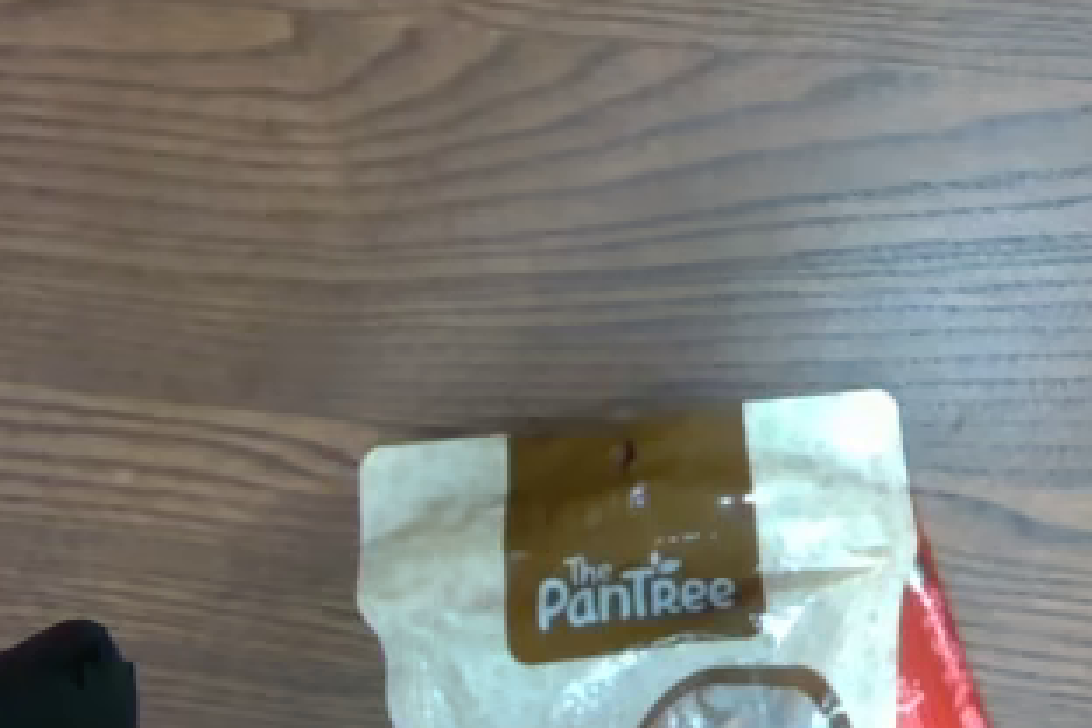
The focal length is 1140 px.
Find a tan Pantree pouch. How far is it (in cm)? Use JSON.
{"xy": [631, 579], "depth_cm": 30.7}
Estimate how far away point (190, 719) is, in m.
0.332
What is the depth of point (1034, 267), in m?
0.338
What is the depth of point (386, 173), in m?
0.346
